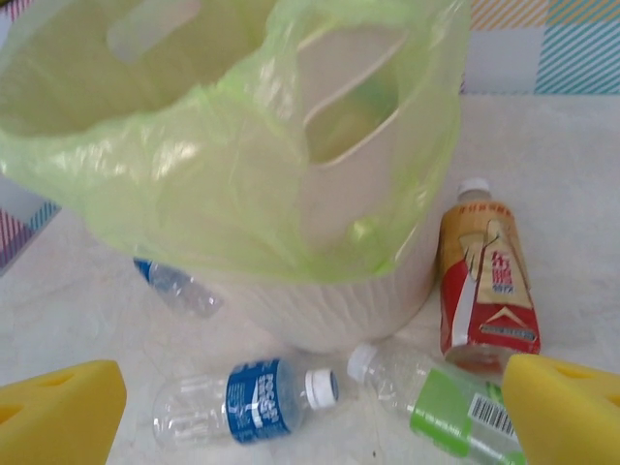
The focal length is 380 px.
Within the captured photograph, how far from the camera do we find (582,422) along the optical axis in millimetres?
68

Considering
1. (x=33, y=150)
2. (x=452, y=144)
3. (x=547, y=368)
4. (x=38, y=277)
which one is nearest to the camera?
(x=547, y=368)

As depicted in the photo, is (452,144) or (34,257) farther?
(34,257)

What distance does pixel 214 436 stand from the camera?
35.4 centimetres

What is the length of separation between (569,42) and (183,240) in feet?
1.627

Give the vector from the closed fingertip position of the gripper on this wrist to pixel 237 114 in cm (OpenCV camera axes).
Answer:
(-2.2, -7.1, 2.2)

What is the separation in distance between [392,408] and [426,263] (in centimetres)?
11.8

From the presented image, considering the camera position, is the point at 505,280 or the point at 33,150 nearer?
the point at 33,150

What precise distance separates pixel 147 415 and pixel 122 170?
36.1 centimetres

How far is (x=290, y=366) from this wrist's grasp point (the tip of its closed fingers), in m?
0.262

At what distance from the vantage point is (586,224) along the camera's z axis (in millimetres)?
363

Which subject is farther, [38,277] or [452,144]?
[38,277]

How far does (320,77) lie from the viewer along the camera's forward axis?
12.5 centimetres

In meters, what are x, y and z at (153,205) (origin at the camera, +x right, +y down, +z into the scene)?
(-0.054, -0.010, 0.136)

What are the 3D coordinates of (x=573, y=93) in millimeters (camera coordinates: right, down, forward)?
(333, -174, 468)

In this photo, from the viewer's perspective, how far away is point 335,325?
11.84 inches

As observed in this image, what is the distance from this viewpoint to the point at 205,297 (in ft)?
1.512

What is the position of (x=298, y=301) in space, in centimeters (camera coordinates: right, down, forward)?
(-0.4, 4.6, 25.6)

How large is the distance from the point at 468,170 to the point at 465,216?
0.125 m

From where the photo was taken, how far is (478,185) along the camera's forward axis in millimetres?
373

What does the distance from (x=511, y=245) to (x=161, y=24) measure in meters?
0.343

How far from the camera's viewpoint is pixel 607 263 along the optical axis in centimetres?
33.7

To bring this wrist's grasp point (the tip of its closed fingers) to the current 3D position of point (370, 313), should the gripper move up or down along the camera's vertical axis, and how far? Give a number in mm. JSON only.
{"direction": "down", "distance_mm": 28}

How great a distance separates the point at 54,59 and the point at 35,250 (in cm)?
50.3

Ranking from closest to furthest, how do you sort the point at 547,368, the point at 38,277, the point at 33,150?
the point at 547,368 → the point at 33,150 → the point at 38,277

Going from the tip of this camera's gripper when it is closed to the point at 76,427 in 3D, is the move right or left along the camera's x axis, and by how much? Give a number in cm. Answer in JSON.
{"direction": "left", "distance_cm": 4.7}

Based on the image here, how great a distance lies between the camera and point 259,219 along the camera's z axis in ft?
0.482
